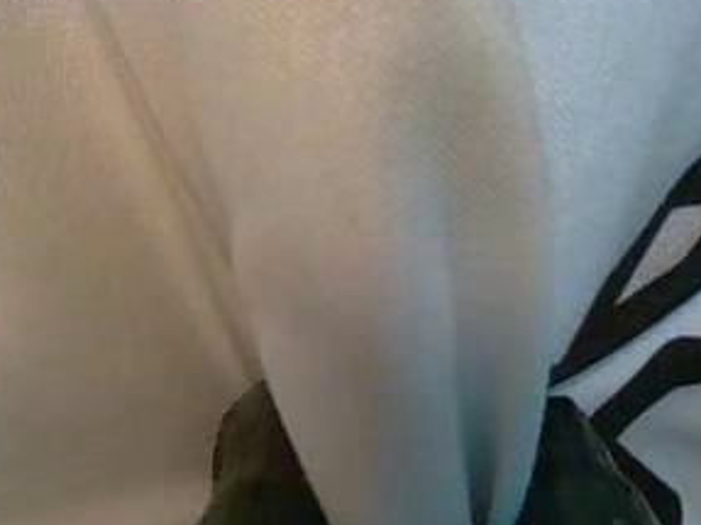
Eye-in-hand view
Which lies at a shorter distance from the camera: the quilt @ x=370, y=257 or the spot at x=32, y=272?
The quilt @ x=370, y=257
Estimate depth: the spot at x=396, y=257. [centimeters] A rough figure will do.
Roughly 6 centimeters
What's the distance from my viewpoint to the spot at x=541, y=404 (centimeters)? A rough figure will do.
Roughly 7 centimeters
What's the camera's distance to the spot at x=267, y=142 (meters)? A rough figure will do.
Roughly 0.06 meters
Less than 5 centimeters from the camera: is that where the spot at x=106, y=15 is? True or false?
False
